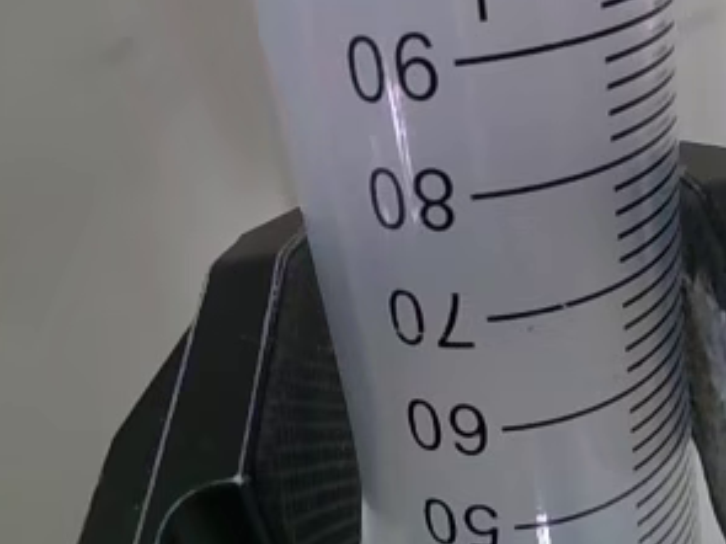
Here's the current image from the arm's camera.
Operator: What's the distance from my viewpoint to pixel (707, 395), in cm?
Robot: around 8.1 centimeters
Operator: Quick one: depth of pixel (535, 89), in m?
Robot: around 0.067 meters
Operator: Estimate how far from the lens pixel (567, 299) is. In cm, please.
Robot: around 7.4 centimeters
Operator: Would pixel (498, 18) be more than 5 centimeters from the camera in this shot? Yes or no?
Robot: yes
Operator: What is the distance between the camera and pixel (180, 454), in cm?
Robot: around 6.6 centimeters
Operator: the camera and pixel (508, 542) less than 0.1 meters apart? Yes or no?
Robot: yes
